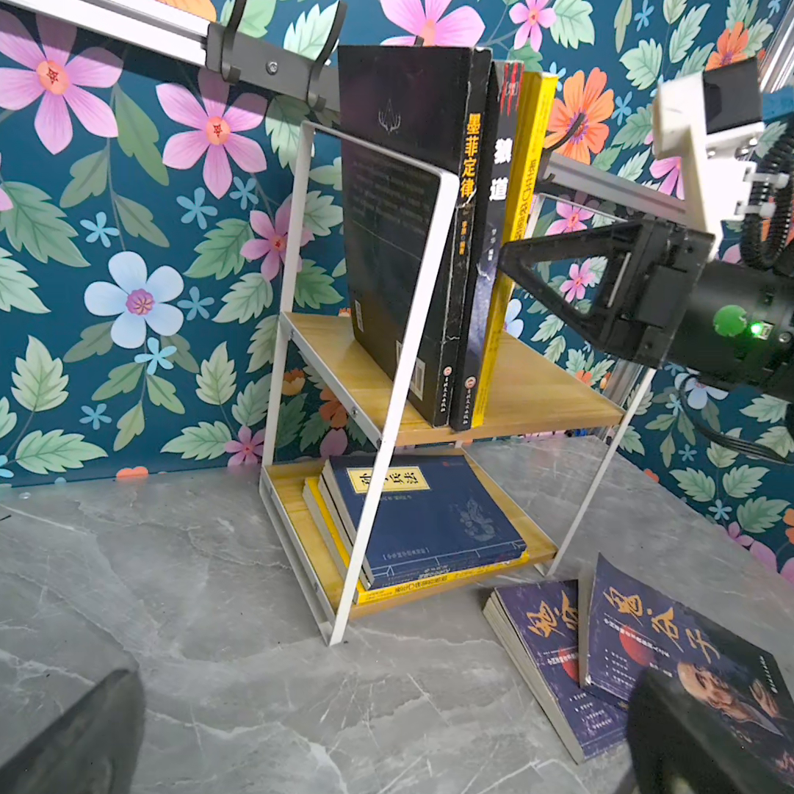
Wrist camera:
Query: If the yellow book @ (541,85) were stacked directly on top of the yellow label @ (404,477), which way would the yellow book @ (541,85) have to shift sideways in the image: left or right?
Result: left
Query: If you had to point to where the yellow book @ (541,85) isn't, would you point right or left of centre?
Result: left
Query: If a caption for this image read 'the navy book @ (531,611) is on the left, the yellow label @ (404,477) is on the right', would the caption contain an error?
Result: yes
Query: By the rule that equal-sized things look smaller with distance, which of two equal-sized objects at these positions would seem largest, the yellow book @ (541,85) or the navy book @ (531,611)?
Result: the yellow book
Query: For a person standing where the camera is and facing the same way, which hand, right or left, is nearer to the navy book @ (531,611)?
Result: right
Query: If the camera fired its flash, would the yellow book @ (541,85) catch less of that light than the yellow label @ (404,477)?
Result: no
